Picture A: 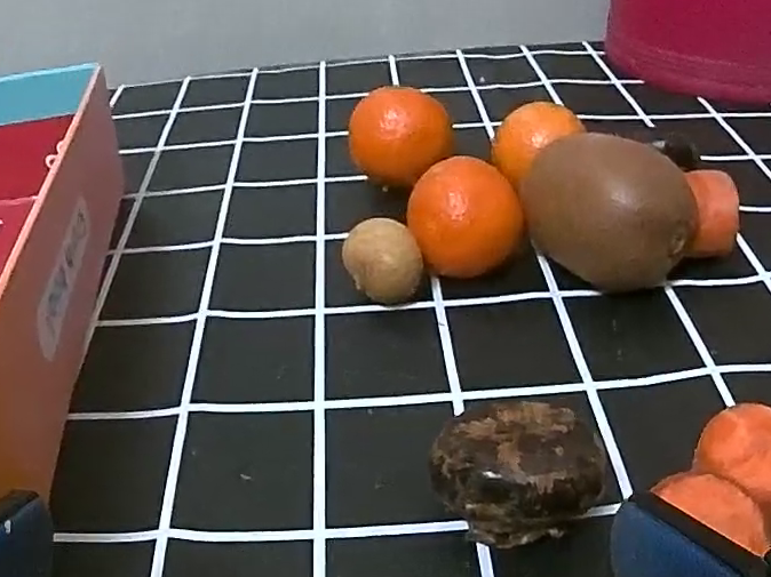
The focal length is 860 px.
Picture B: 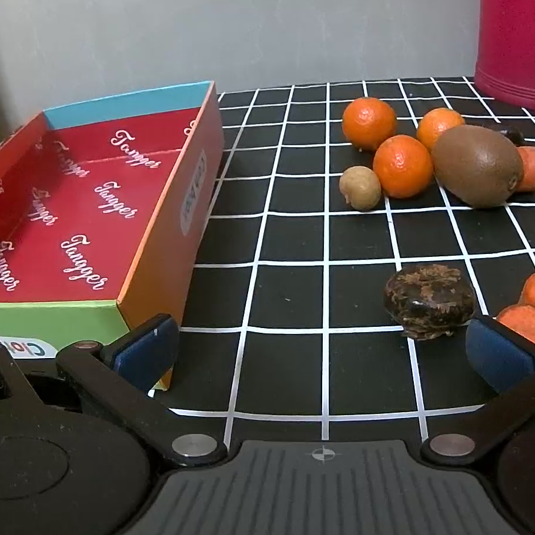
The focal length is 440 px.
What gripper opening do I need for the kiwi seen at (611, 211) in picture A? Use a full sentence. To fit around the kiwi seen at (611, 211) in picture A, the fingers should spread 2.4 inches.
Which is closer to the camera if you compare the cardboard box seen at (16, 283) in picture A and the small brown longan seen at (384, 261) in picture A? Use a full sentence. In the comparison between the cardboard box seen at (16, 283) in picture A and the small brown longan seen at (384, 261) in picture A, the closer to the camera is the cardboard box.
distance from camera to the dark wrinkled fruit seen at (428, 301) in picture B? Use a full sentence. The depth of the dark wrinkled fruit seen at (428, 301) in picture B is 7.0 inches.
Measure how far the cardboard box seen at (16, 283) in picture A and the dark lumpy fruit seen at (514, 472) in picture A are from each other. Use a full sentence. From the cardboard box seen at (16, 283) in picture A to the dark lumpy fruit seen at (514, 472) in picture A it is 5.1 inches.
